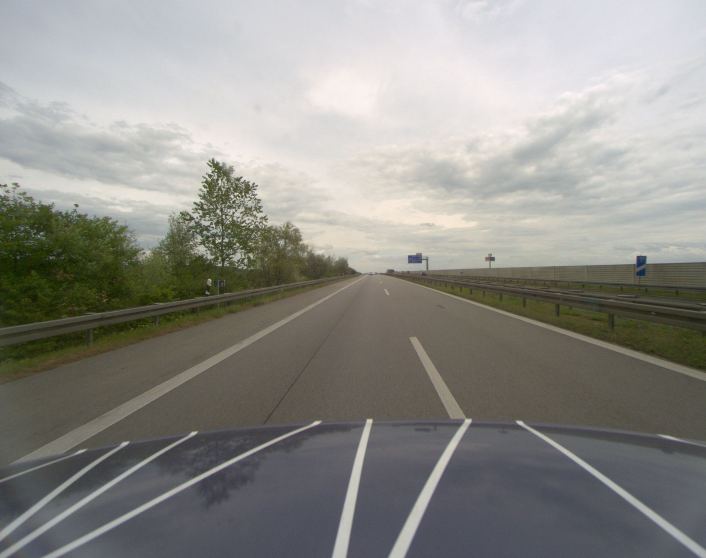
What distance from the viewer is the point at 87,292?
9285 mm

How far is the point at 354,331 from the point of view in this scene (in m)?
8.02

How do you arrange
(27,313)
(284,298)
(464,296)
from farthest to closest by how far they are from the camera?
(284,298) > (464,296) > (27,313)

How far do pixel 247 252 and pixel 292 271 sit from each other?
10133 mm

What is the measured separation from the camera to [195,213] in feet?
62.2

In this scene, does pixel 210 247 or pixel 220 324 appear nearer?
pixel 220 324

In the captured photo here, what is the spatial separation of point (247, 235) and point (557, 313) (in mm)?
17126

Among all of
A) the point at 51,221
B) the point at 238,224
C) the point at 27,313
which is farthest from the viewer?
the point at 238,224

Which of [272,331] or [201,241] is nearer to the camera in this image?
[272,331]

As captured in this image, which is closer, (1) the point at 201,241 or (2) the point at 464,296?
(2) the point at 464,296

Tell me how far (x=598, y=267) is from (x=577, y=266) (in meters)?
2.65

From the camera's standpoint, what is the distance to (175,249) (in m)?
20.7

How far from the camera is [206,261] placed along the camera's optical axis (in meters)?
18.8

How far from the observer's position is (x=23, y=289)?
24.5 feet

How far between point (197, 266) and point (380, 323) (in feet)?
50.9

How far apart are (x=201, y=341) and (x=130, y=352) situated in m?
1.39

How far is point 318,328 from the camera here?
877 centimetres

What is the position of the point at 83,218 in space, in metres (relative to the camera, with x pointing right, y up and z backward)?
(-9.78, 2.20, -11.21)

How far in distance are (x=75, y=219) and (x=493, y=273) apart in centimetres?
5052

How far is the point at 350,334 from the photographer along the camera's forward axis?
25.3ft

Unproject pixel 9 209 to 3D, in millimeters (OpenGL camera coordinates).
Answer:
(-9551, 1950, -8707)

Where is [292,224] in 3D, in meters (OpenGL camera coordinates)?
(-6.20, 5.72, -30.77)

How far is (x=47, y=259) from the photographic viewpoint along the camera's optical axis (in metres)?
8.14
